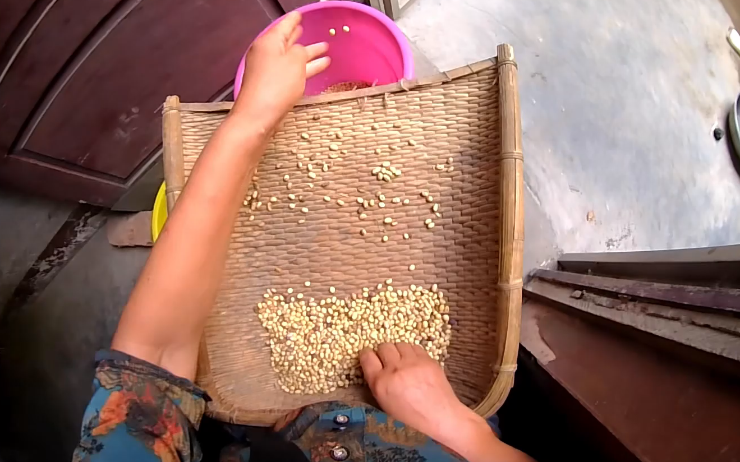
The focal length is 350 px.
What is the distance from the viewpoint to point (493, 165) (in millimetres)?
358

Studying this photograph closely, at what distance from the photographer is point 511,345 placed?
0.304m

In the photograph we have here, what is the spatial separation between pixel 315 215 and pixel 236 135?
18.5 centimetres

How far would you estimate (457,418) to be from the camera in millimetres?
293

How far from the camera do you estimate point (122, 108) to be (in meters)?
0.565

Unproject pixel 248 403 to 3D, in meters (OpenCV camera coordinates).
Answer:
(-0.150, 0.229, 0.389)

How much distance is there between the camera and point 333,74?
0.813 meters

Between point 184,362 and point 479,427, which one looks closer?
point 184,362

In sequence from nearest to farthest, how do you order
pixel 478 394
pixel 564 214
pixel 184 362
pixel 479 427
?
1. pixel 184 362
2. pixel 479 427
3. pixel 478 394
4. pixel 564 214

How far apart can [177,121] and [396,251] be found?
32.1cm

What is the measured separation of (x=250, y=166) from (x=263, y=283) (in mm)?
199

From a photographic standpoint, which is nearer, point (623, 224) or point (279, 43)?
point (279, 43)

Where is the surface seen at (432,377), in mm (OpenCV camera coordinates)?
(64, 145, 317)

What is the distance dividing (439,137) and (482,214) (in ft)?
0.357

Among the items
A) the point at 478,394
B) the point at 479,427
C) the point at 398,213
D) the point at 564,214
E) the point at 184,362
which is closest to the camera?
the point at 184,362

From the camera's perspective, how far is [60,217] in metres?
0.794

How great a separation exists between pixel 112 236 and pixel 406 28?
3.886 feet

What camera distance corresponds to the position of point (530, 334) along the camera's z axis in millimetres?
532

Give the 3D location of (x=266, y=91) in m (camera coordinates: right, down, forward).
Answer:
(-0.083, -0.112, 0.254)

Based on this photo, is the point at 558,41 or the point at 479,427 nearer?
the point at 479,427

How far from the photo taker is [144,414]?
0.593 feet

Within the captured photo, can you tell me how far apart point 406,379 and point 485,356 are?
0.094 metres

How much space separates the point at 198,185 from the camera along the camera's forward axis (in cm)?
24.3
